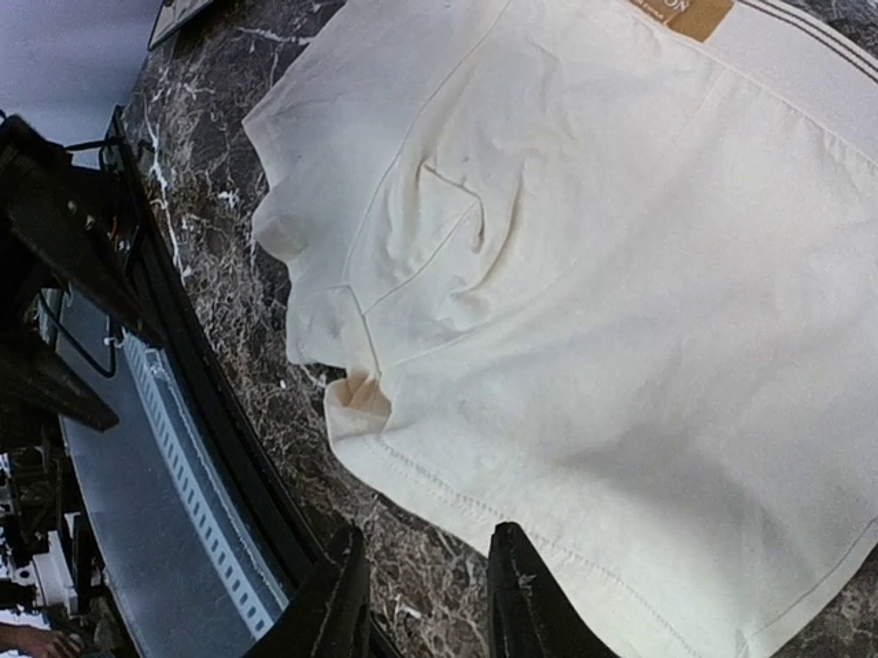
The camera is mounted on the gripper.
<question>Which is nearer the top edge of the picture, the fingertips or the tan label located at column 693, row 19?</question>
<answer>the tan label located at column 693, row 19</answer>
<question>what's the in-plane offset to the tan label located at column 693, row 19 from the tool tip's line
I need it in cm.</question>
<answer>right: 9 centimetres, then up: 13 centimetres</answer>
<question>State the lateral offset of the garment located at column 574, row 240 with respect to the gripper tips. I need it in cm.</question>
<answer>right: 5 centimetres</answer>
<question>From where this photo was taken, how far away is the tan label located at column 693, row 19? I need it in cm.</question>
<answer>roughly 12 centimetres</answer>
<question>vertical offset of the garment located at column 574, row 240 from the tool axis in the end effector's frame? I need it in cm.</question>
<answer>up: 5 centimetres</answer>
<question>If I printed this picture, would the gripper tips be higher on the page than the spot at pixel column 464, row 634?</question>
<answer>yes</answer>
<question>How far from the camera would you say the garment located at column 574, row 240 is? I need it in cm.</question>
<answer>roughly 15 centimetres</answer>
